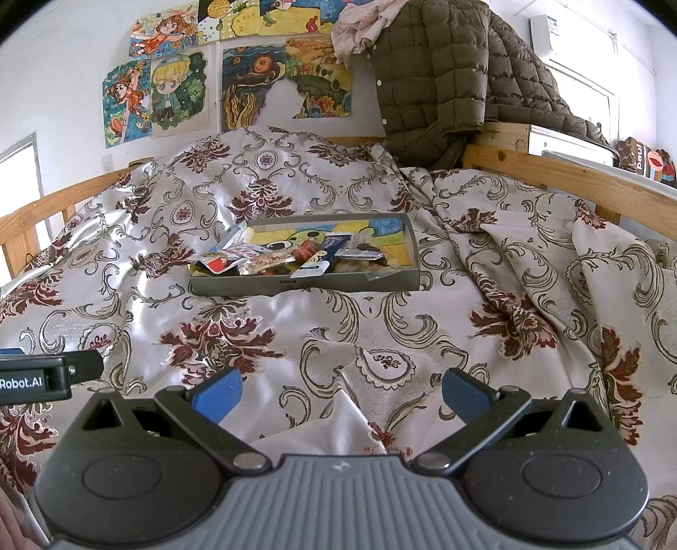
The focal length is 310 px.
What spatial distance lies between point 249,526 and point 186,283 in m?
0.501

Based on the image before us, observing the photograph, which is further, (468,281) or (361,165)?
(361,165)

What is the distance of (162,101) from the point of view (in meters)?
0.936

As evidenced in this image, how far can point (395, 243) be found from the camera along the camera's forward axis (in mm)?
561

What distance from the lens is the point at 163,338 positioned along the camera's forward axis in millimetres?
336

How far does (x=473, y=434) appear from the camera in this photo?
6.1 cm

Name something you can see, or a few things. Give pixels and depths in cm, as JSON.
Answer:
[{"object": "olive quilted jacket", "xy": [436, 81], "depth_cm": 68.6}, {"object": "shallow grey box", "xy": [305, 286], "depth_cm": 42.6}, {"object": "shiny floral bedspread", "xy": [423, 322], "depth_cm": 34.9}, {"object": "dark blue packet", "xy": [326, 254], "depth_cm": 43.7}]

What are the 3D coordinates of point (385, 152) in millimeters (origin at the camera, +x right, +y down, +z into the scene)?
(138, -452, 931)

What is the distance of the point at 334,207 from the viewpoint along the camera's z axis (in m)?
0.706

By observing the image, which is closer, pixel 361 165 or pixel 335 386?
pixel 335 386

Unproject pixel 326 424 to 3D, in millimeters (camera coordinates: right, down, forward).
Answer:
(-12, 96, 215)

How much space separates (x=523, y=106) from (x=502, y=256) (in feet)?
1.942

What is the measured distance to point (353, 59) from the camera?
3.218ft

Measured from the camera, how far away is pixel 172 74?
889mm

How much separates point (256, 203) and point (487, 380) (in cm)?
61.5

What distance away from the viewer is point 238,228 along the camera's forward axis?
2.044 feet

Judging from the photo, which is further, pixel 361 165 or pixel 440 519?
pixel 361 165

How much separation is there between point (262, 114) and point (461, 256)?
1.013 m
